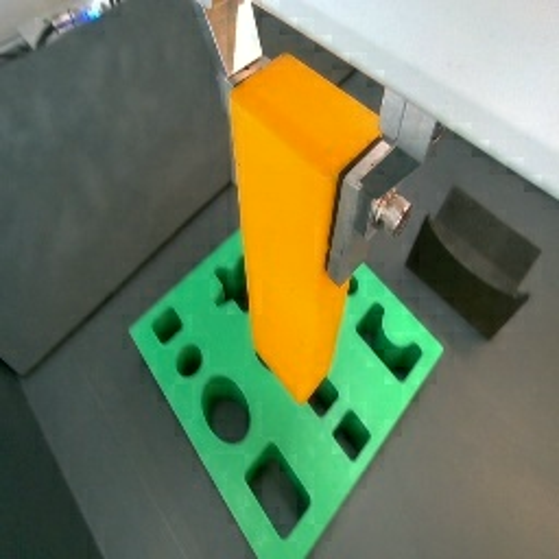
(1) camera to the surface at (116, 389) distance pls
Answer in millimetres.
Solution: Approximately 374 mm.
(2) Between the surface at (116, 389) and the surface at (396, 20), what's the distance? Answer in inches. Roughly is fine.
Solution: ~15 in
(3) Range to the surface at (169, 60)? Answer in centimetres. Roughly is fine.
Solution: It's 43 cm away.
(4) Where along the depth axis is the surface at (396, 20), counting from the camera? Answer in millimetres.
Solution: 70 mm.
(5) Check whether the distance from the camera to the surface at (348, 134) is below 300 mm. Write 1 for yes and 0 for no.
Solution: 1
